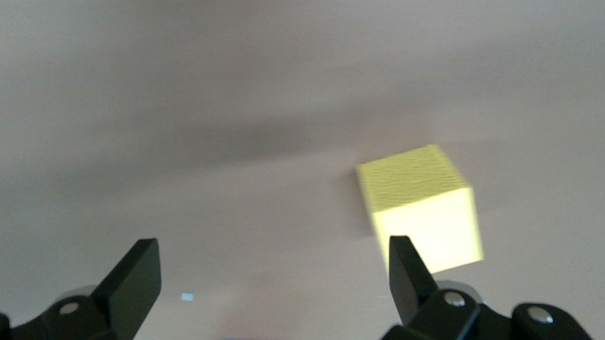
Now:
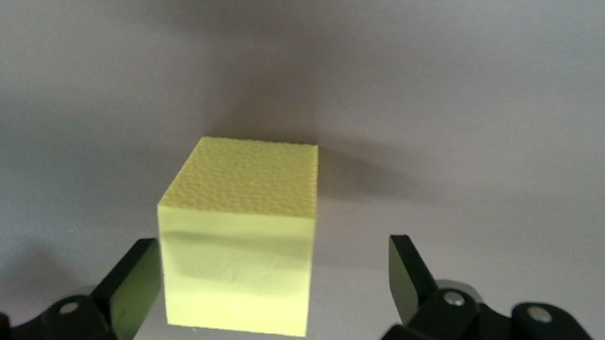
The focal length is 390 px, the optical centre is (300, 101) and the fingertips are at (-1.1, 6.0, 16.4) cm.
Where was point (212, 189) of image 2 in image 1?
[395, 193]
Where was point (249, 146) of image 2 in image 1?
[393, 160]
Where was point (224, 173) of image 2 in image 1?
[393, 181]
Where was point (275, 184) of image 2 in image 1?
[429, 176]
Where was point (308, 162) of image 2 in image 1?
[438, 156]
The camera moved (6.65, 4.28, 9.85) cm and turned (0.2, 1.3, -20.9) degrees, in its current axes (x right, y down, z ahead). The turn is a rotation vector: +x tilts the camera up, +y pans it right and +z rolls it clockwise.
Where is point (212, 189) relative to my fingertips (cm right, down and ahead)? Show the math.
In image 1: (395, 193)
Lens distortion: small
With the camera's turn undone = (395, 193) rotated by (-0.2, -1.3, 20.9) degrees = (347, 220)
Disparity in x = 347 − 212 = 135 px
Pixels from centre = 347 − 300 = 47 px
Depth = (focal length × move right − pixels from centre × move ahead) ÷ disparity = (390 × 6.65 − 47 × 9.85) ÷ 135 = (2593.5 − 462.95) ÷ 135 = 2130.55 ÷ 135 = 15.8 cm
Right of the camera = (x − centre x) × depth ÷ focal length = (212 − 300) × 15.8 ÷ 390 = -3.6 cm
Down from the camera = (y − centre y) × depth ÷ focal length = (189 − 101) × 15.8 ÷ 390 = 3.6 cm
Offset = (right, down, depth) − fingertips = (-3.6, 3.6, 15.8) − (-1.1, 6.0, 16.4) = (-2.5, -2.4, -0.6) cm
If I closed now, would that point be between the fingertips? no
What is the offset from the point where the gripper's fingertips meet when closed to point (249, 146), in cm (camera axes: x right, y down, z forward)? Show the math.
In image 1: (393, 160)
Lens distortion: small
With the camera's turn undone = (393, 160) rotated by (-0.2, -1.3, 20.9) degrees = (357, 189)
Disparity in x = 357 − 249 = 108 px
Pixels from centre = 357 − 300 = 57 px
Depth = (focal length × move right − pixels from centre × move ahead) ÷ disparity = (390 × 6.65 − 57 × 9.85) ÷ 108 = (2593.5 − 561.45) ÷ 108 = 2032.05 ÷ 108 = 18.8 cm
Right of the camera = (x − centre x) × depth ÷ focal length = (249 − 300) × 18.8 ÷ 390 = -2.5 cm
Down from the camera = (y − centre y) × depth ÷ focal length = (146 − 101) × 18.8 ÷ 390 = 2.2 cm
Offset = (right, down, depth) − fingertips = (-2.5, 2.2, 18.8) − (-1.1, 6.0, 16.4) = (-1.4, -3.8, 2.4) cm
If I closed now, would that point be between the fingertips? no
